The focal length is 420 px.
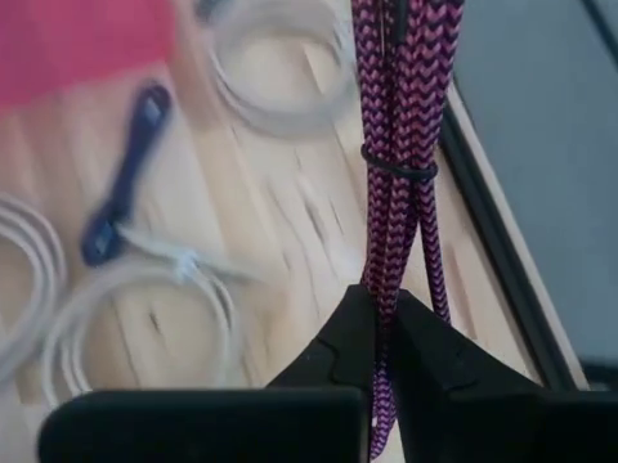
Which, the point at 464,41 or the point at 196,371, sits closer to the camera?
the point at 196,371

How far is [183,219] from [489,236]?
283mm

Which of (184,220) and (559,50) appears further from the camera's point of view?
(559,50)

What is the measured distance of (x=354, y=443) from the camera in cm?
3.6

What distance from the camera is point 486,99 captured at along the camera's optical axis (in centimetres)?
148.9

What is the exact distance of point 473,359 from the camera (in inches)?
2.60

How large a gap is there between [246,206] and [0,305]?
0.203m

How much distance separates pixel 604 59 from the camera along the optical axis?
5.273 feet

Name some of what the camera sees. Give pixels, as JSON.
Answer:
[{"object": "braided magenta cable", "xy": [394, 142]}]

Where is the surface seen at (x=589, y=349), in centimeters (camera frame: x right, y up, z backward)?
(91.8, -38.7, -129.9)

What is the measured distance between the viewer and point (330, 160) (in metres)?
0.400

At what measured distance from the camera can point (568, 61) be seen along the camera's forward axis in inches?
62.32

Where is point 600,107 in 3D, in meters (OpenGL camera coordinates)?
(1.138, 0.486, -1.545)

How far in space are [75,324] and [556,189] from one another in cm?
154.1

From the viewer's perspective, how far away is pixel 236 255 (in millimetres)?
369

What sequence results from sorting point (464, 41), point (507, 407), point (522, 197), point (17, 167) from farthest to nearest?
point (464, 41) → point (522, 197) → point (17, 167) → point (507, 407)

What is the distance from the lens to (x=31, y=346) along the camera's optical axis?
0.335 m
